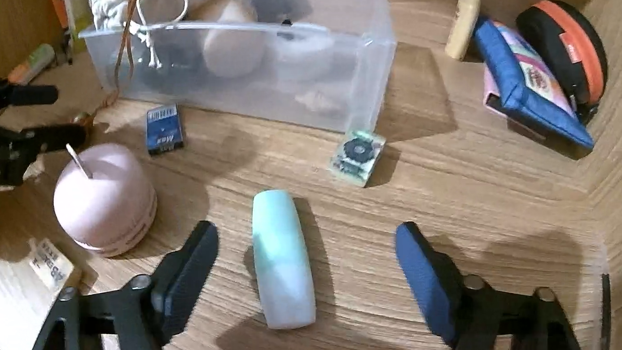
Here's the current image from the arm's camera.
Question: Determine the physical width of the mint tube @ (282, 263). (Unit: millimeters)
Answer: 25 mm.

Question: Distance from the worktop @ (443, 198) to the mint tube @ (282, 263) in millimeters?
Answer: 111 mm.

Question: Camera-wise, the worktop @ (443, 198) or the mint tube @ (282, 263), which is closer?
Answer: The mint tube.

